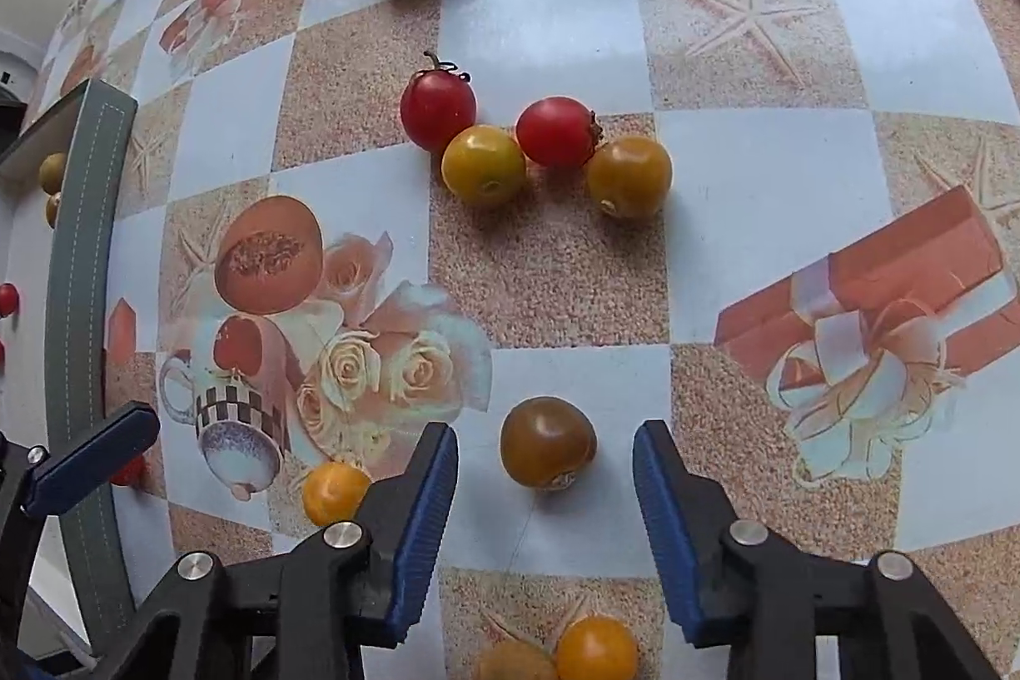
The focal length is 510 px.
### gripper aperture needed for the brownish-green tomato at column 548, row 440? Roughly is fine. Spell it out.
two centimetres

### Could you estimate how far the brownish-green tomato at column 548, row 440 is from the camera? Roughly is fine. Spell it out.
eleven centimetres

